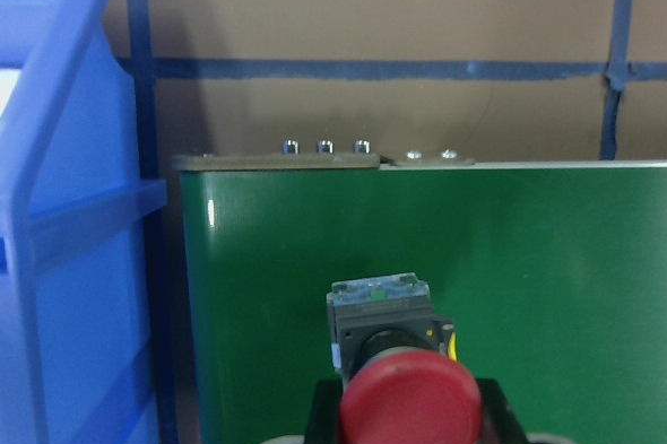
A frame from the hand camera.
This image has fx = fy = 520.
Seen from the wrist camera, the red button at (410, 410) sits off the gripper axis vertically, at 12 mm up.
